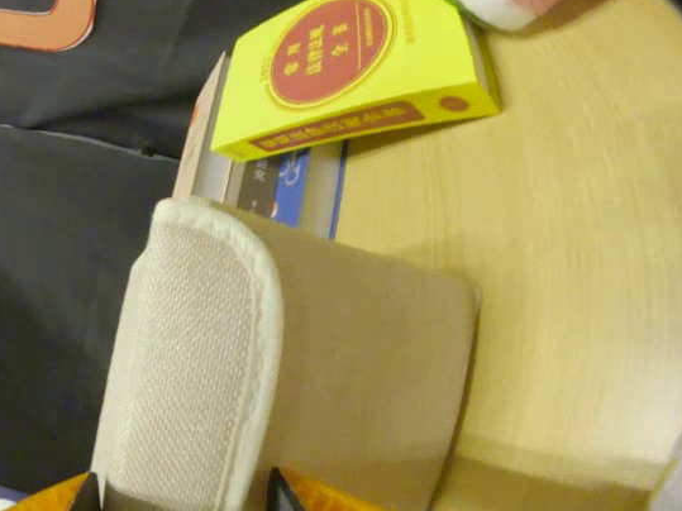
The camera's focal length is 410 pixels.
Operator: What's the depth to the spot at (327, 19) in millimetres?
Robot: 297 millimeters.
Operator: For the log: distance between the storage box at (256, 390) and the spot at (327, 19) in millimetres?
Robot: 335 millimeters.
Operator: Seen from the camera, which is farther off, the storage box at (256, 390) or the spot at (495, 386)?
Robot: The spot at (495, 386).
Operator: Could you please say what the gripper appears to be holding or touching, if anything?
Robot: The gripper's orange tips are on either side of the beige fabric-textured object, but it isn't clear whether they are touching it.
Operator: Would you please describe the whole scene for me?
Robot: A beige, fabric-textured object sits in the foreground on a light wood-grain surface. Behind it is a thick yellow book-like item with a red circle and Chinese characters, resting on other flat items. Dark material fills the left side, and orange gripper tips show at the bottom edge.
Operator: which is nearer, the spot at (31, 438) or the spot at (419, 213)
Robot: The spot at (419, 213).
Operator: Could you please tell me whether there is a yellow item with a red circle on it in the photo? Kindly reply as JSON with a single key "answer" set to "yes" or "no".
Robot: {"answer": "yes"}
